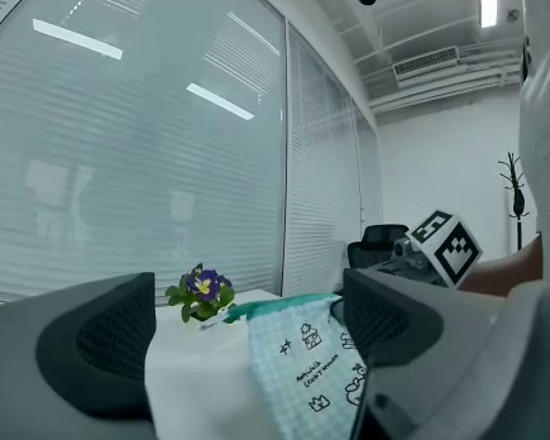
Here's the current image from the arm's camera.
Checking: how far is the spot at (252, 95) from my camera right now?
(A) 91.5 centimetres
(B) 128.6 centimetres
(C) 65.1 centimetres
C
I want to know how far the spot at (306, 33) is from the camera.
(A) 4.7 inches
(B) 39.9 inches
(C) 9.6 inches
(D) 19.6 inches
B
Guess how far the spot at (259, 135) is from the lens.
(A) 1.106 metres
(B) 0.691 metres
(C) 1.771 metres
B
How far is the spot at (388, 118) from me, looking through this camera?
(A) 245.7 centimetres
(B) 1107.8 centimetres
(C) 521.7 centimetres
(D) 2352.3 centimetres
A
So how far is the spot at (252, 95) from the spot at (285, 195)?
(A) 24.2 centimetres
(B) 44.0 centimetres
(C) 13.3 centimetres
B
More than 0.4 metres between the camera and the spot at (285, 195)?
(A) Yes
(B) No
A
